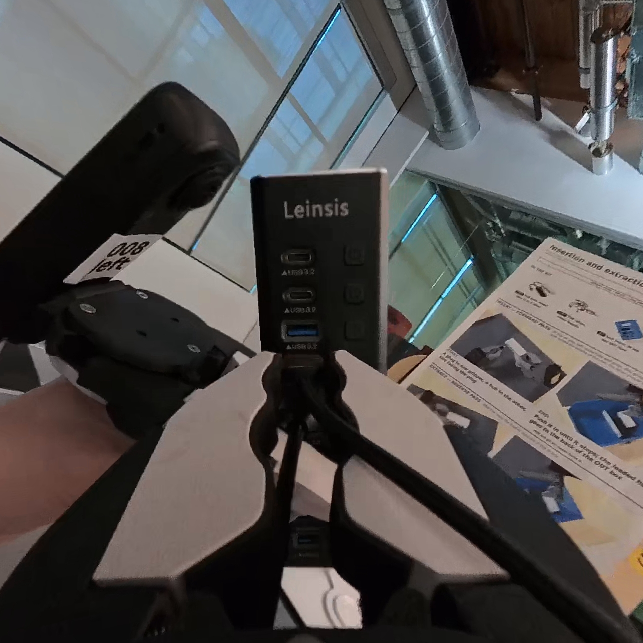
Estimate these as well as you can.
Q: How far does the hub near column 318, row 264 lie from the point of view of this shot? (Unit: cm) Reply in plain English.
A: Looks like 15.2 cm.
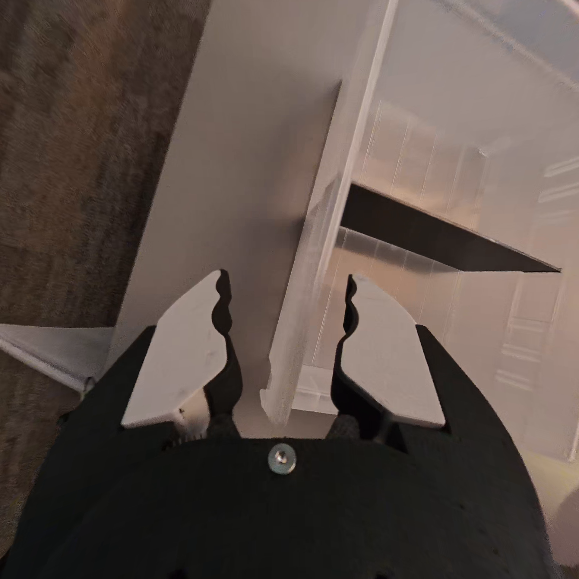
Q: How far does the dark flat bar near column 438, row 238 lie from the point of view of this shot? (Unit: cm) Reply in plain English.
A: Looks like 19.6 cm.
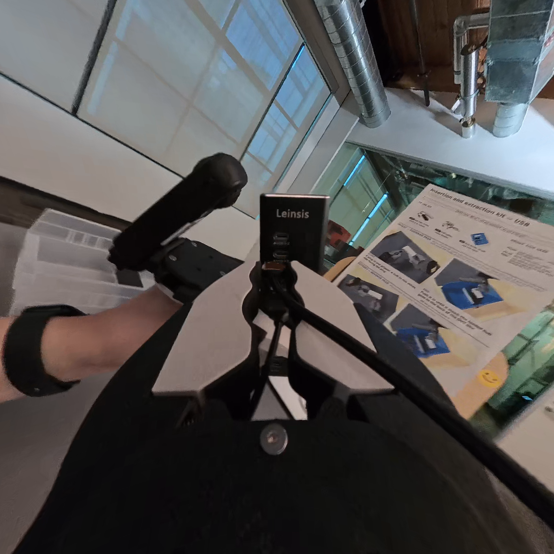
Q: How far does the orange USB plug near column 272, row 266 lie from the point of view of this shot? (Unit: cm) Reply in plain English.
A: Looks like 13.9 cm.
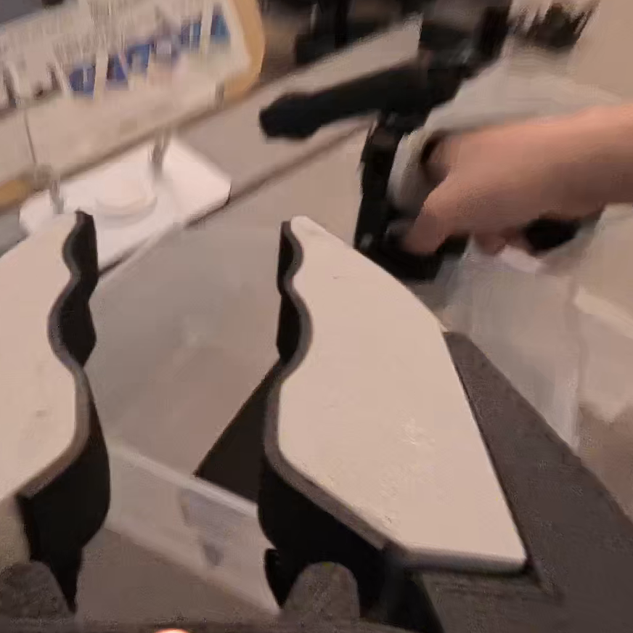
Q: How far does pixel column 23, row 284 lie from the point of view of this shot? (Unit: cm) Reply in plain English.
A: Looks like 9.3 cm.
